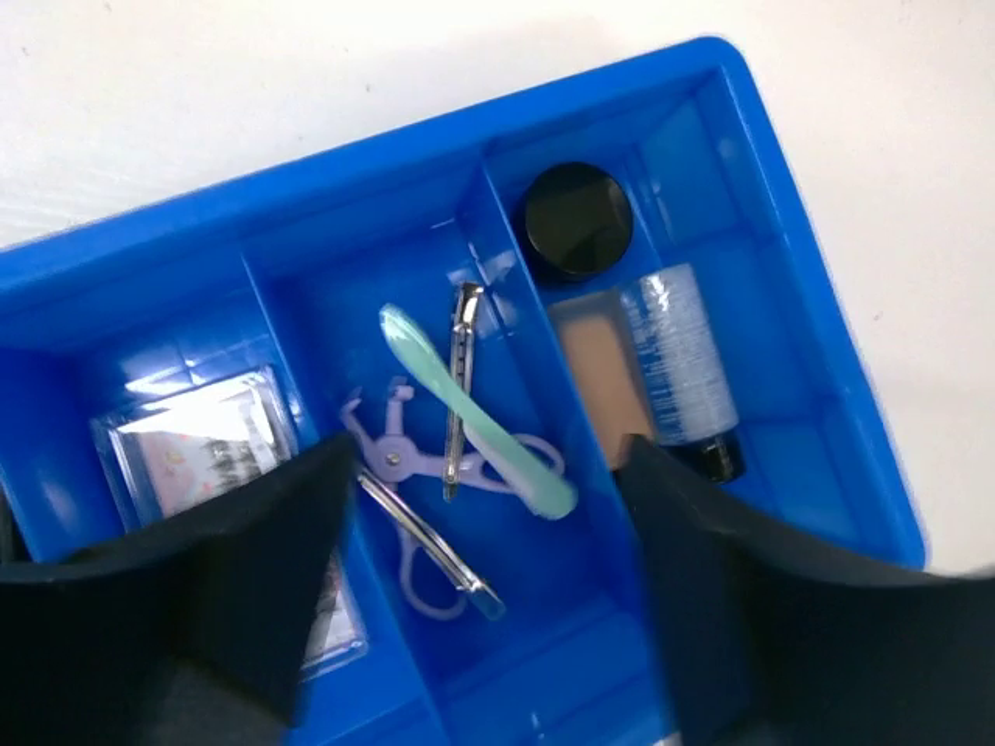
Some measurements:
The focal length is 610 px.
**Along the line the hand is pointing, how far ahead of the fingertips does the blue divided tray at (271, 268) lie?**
3.3in or so.

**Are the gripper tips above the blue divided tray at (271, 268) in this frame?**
No.

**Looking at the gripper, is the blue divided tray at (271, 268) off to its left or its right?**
Left, no doubt.

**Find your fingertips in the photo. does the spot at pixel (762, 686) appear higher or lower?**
The spot at pixel (762, 686) is lower in the photo.

